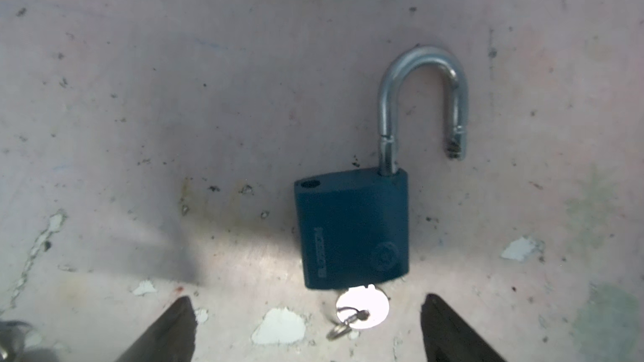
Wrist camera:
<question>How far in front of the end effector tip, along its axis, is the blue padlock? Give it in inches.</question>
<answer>0.5 inches</answer>
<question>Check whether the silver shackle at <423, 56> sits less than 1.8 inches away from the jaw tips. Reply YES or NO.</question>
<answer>NO</answer>
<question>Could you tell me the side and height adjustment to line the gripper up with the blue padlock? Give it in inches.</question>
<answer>0.6 inches to the right, 1.2 inches up</answer>
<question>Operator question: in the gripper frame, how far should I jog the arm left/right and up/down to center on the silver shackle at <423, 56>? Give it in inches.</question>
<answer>1.6 inches to the right, 2.8 inches up</answer>
